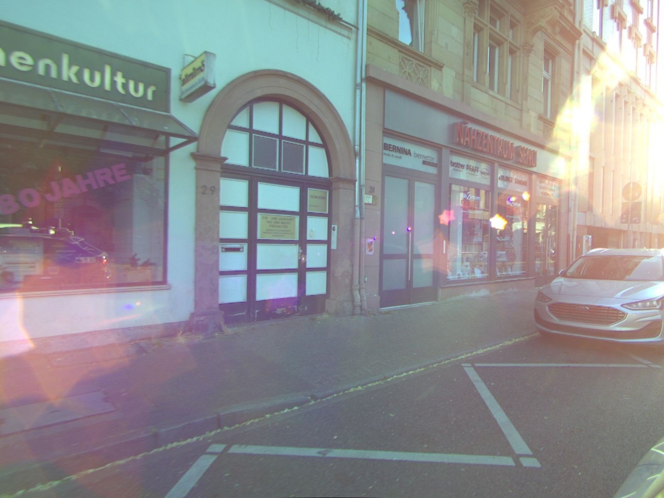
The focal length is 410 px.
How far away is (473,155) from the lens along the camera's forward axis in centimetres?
1056

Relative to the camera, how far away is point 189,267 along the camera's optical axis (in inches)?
231

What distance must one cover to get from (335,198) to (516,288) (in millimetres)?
7270

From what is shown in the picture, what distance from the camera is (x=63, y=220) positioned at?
9.64 m

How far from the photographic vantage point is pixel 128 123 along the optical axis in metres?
4.39

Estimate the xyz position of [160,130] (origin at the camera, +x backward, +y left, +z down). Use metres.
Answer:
(-4.60, 1.91, -1.28)

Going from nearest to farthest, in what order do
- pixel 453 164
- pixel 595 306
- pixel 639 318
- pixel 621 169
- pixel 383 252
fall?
pixel 639 318 → pixel 595 306 → pixel 383 252 → pixel 453 164 → pixel 621 169

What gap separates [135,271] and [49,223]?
528 cm

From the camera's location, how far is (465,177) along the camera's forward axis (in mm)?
10403

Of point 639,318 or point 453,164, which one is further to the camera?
point 453,164

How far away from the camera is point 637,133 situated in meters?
20.2

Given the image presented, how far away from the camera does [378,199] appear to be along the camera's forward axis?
8.23 meters

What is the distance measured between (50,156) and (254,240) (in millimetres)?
4432

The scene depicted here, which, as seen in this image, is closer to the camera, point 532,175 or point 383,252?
point 383,252

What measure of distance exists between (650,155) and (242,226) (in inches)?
960

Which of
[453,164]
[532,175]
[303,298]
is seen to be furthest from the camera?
[532,175]

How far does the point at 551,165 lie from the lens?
13.3 meters

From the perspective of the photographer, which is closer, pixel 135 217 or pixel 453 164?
pixel 135 217

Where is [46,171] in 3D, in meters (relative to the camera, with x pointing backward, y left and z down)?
(-9.33, 6.46, -1.69)

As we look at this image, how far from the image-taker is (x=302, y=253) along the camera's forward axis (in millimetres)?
7340

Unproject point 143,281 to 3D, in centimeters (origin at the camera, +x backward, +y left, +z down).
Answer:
(-543, 248, 41)

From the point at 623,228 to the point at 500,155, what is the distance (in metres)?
14.0

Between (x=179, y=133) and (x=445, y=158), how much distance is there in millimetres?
6677
